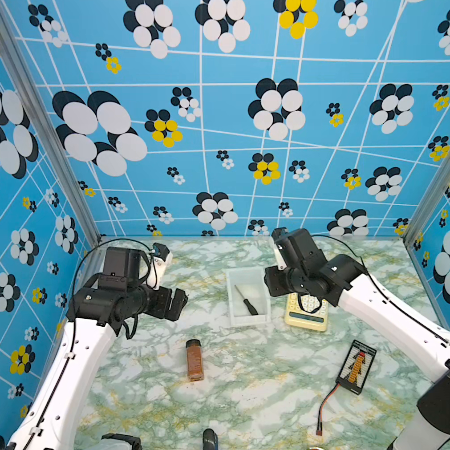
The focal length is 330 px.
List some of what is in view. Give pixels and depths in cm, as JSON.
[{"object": "black handled screwdriver", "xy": [251, 309], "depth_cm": 101.8}, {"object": "red black wire lead", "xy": [320, 430], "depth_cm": 80.9}, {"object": "blue black utility knife", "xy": [210, 439], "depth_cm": 75.9}, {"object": "brown spice bottle", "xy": [194, 350], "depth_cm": 91.0}]
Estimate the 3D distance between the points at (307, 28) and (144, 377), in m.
0.969
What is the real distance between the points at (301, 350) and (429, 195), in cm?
67.7
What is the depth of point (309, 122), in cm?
93.2
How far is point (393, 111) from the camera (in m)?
0.905
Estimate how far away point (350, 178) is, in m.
1.075
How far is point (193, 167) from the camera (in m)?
1.053
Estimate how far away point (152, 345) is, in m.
0.960
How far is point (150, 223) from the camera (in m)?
1.225
